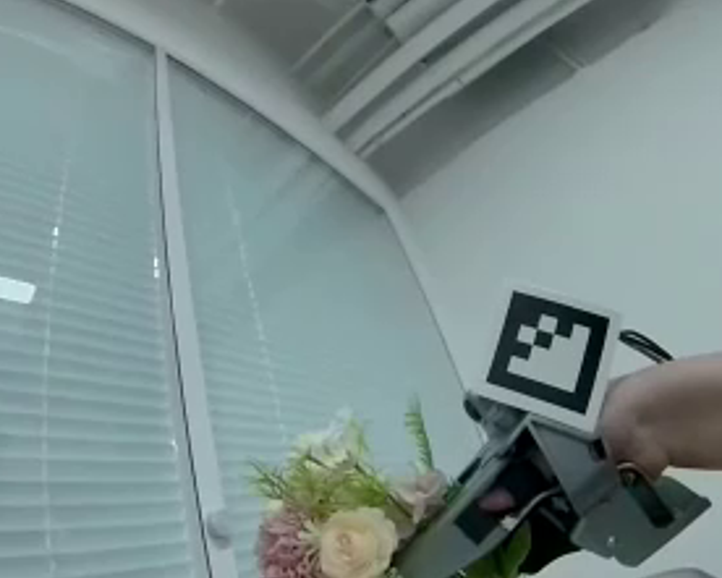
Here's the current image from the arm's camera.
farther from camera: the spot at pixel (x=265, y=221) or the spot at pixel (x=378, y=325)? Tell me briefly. The spot at pixel (x=378, y=325) is deeper.
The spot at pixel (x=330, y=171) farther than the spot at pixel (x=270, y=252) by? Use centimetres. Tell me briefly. 63.8 cm more distance.
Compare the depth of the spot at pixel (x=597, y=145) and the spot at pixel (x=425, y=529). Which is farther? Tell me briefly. It would be the spot at pixel (x=597, y=145).
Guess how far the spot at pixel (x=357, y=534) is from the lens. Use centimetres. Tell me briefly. It's about 17.5 cm away.
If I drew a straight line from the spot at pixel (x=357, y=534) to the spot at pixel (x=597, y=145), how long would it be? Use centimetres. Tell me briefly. Close to 177.0 cm.
